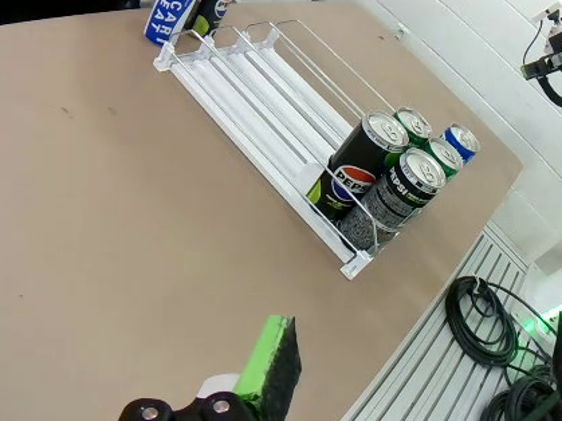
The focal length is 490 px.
(1) Measure the width of the black can @ x=374, y=145 from the image. Tell me briefly.
Solution: My estimate is 50 mm.
(2) Please compare the blue can @ x=458, y=136 and the black can @ x=374, y=145 and say which is nearer to the camera. Tell me briefly.
Solution: The nearer one is the black can.
(3) Figure out the length of the black can @ x=374, y=145. Tell me briefly.
Solution: It comes to about 136 mm.
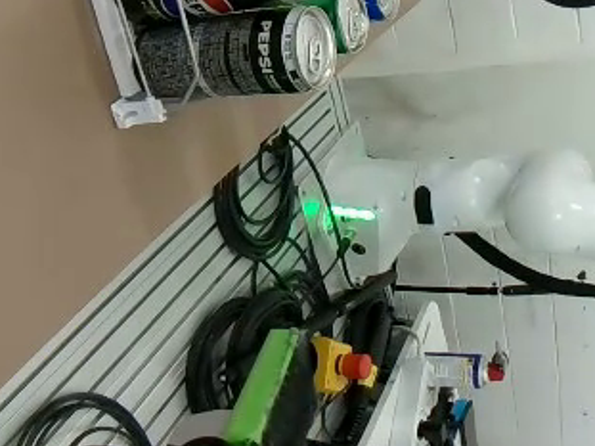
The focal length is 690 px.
(4) Please compare the black can @ x=263, y=52 and the green can @ x=343, y=4 and say which is nearer to the camera. Tell me briefly.
Solution: The nearer one is the black can.
